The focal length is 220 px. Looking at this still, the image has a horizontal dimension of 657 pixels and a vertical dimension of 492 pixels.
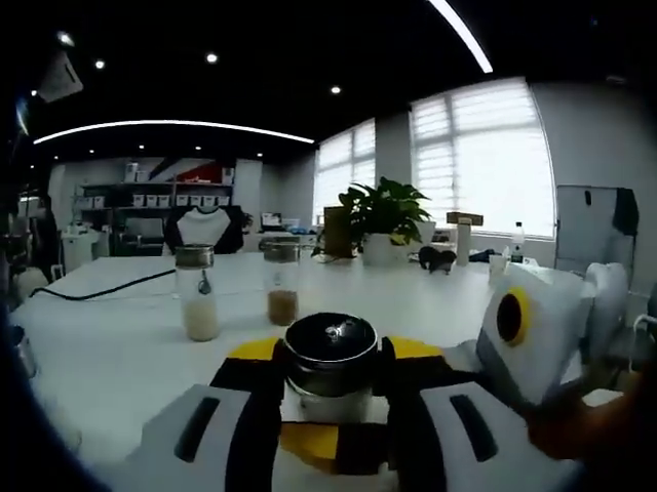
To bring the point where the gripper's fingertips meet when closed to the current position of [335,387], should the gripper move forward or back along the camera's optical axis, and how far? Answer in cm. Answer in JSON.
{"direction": "back", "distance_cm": 3.8}

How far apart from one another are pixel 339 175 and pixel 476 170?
7.941 feet

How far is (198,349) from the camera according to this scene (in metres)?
0.202

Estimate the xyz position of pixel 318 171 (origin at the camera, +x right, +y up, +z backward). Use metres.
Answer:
(-0.347, 1.494, -4.277)

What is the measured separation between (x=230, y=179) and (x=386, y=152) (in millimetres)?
3579

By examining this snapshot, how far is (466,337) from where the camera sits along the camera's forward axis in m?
0.251

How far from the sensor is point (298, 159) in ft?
16.035

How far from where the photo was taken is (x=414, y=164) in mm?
2456

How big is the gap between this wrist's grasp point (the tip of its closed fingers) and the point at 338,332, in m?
0.019

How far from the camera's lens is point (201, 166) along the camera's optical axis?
13.668ft

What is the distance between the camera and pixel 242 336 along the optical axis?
9.99 inches

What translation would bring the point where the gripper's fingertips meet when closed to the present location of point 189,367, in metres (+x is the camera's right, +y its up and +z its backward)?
(-0.154, -0.082, -0.039)

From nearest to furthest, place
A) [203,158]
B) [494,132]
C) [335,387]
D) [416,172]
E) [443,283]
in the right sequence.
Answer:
[335,387] < [443,283] < [494,132] < [416,172] < [203,158]

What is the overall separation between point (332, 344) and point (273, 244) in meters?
0.225

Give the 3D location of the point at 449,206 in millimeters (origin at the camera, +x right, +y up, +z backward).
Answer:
(1259, 415, -2134)

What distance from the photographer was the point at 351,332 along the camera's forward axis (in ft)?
0.344

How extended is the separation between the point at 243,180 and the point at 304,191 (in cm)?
154.2

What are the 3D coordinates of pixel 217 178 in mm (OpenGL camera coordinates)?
(-2801, 1542, -4394)

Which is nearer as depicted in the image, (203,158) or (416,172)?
(416,172)

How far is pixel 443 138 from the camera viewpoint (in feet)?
6.873

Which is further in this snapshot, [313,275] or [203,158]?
[203,158]

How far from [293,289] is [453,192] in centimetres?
231.9

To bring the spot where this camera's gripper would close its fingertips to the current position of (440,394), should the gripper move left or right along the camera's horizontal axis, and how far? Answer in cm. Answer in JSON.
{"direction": "right", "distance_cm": 3.7}

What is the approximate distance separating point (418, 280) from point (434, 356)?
57.8 centimetres

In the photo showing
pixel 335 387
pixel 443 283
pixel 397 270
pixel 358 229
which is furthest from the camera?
pixel 358 229

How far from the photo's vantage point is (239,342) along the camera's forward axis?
0.237 meters

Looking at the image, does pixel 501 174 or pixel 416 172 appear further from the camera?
pixel 416 172
